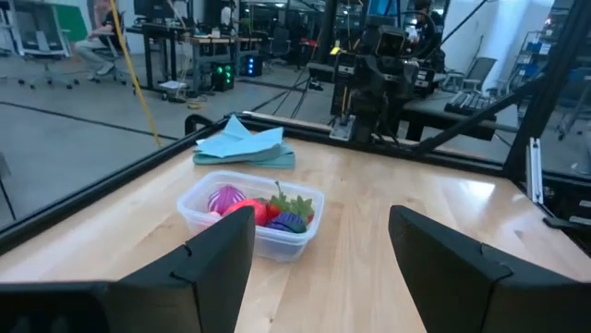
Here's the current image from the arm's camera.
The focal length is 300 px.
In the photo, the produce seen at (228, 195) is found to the left of the gripper.
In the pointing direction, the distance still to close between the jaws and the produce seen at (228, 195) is 11 in.
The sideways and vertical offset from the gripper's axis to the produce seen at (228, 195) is 4 in to the left and 5 in down.
